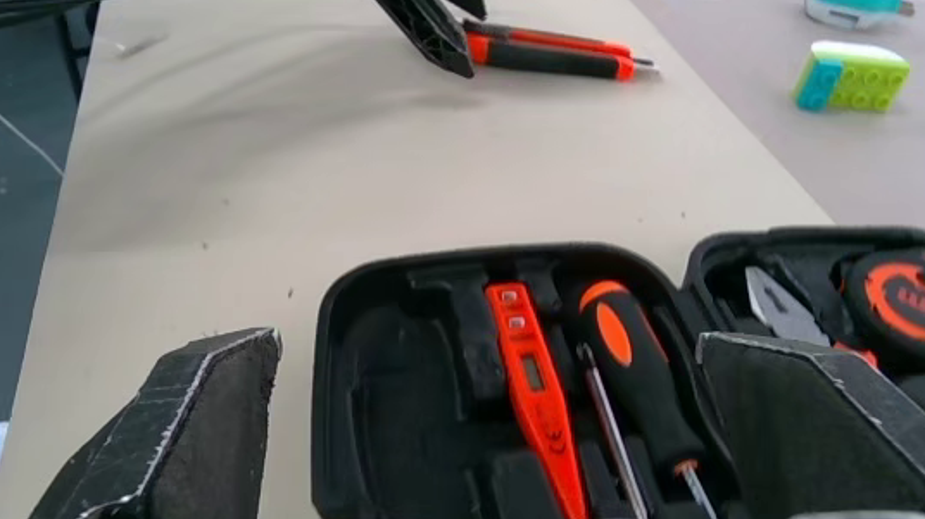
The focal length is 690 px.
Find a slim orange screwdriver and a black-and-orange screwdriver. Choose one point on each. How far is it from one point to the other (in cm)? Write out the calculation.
Slim orange screwdriver: pixel (527, 395), depth ~ 23.9 cm
Black-and-orange screwdriver: pixel (635, 361), depth ~ 25.1 cm
Difference across the image ~ 4.3 cm
Depth difference = 25.1 - 23.9 = 1.2 cm
Straight-line distance = sqrt(difference across the image**2 + depth difference**2) = sqrt(4.3**2 + 1.2**2) = 4.5 cm
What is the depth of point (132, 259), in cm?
30.0
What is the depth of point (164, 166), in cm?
34.6
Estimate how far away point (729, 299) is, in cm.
28.2
